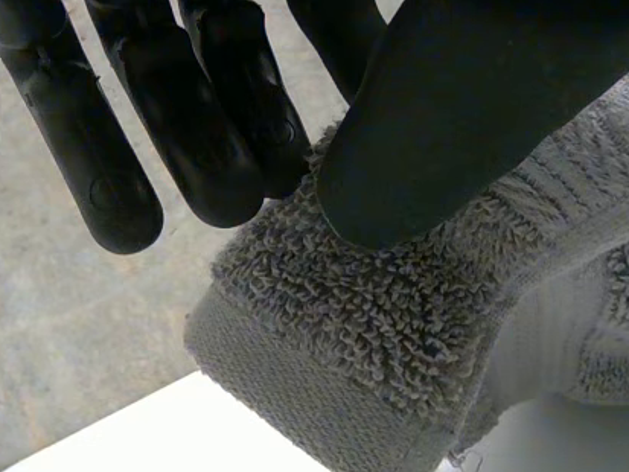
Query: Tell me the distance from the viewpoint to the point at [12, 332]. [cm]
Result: approx. 62.1 centimetres
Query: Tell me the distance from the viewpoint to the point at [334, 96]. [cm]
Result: approx. 67.7 centimetres
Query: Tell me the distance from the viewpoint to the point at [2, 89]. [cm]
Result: approx. 59.9 centimetres
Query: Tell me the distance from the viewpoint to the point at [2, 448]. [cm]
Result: approx. 62.8 centimetres
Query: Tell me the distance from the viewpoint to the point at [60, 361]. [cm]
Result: approx. 63.3 centimetres
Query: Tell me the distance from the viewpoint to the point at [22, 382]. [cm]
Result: approx. 62.7 centimetres
